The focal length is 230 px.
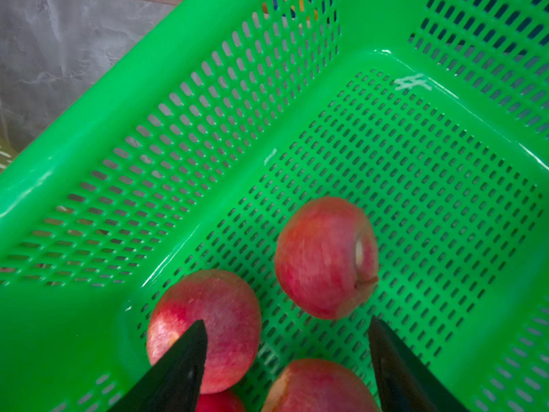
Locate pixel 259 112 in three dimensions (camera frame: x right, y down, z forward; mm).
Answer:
(-10, -63, 166)

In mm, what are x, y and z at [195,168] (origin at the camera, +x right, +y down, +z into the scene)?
(-52, -24, 158)

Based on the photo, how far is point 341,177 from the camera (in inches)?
6.94

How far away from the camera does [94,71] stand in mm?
242

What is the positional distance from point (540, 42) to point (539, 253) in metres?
0.126

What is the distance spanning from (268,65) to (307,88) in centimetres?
4.2

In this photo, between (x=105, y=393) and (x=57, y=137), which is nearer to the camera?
(x=57, y=137)

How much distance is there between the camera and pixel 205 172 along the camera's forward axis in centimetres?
16.6

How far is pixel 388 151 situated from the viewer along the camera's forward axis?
177 millimetres

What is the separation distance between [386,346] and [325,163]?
127mm

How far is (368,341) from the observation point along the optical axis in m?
0.155

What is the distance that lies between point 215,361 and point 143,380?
6.0 cm

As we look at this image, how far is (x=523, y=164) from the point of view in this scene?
159mm

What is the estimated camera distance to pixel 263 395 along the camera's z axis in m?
0.159

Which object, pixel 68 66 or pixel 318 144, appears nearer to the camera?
pixel 318 144

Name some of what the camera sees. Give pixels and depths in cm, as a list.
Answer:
- green basket (465, 178): 16.3 cm

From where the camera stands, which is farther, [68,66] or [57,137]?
[68,66]

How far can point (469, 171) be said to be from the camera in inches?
6.48
